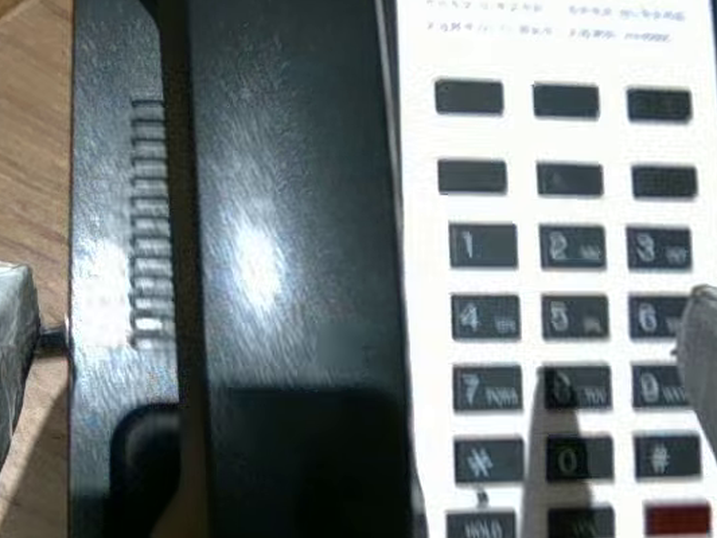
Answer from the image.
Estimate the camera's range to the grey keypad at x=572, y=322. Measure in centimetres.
19.0 cm.
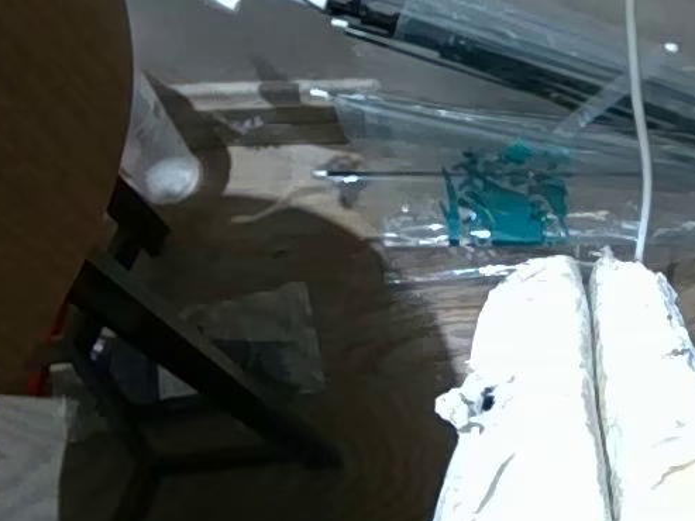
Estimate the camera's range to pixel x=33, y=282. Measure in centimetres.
33.5 cm.
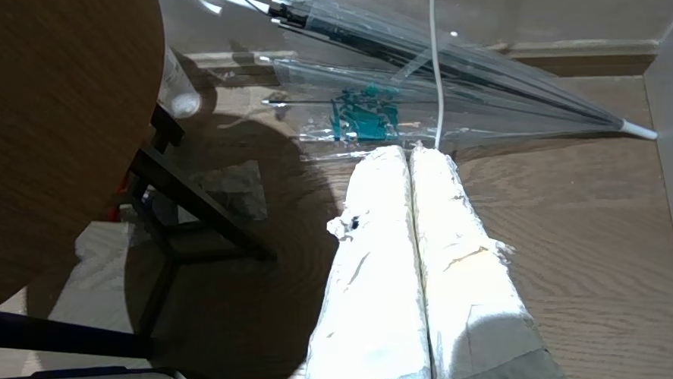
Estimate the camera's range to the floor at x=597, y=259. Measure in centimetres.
71.4 cm.
